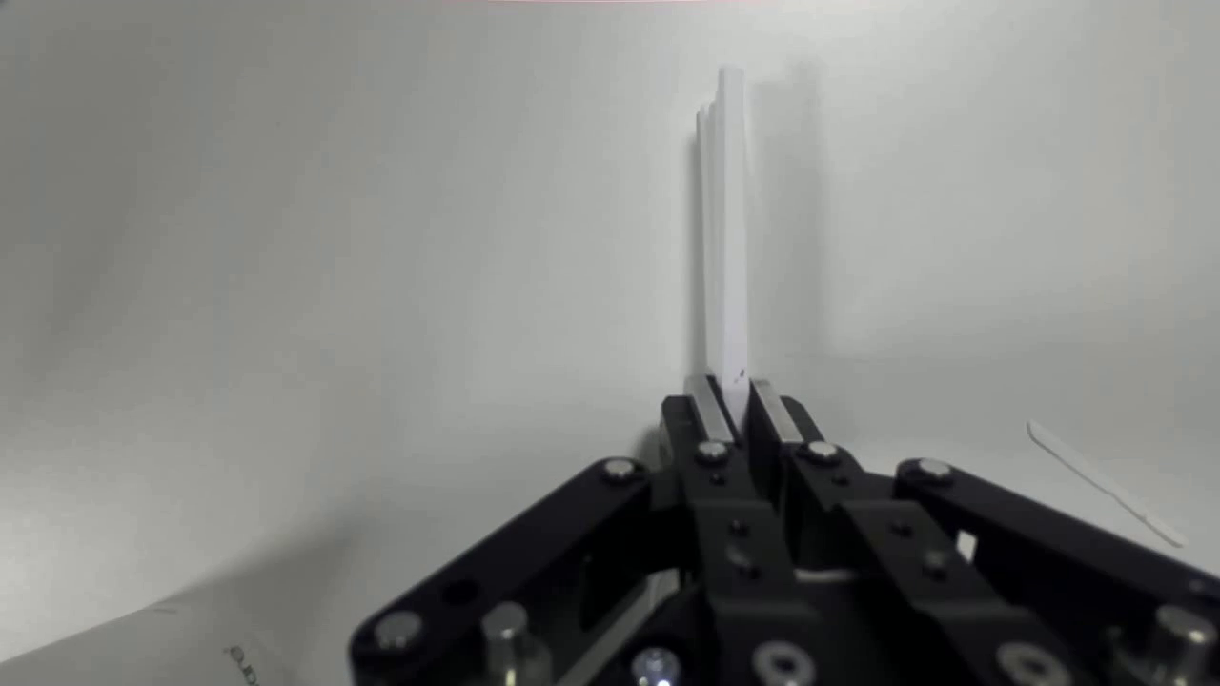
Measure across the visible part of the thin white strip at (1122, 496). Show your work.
True span ~ 4.9 cm
Opposite edges: (1026, 424), (1186, 544)
Apparent span = sqrt((1186 - 1026)**2 + (544 - 424)**2) = 200 px
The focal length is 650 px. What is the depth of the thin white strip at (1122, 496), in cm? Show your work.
Depth = focal length * true span / apparent span = 650 * 4.9 / 200 = 15.9 cm
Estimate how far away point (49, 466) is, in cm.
18.4
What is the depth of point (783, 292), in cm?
17.2
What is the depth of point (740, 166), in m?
0.16
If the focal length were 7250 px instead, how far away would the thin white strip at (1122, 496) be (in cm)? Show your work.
Depth = focal length * true span / apparent span = 7250 * 4.9 / 200 = 177.6 cm
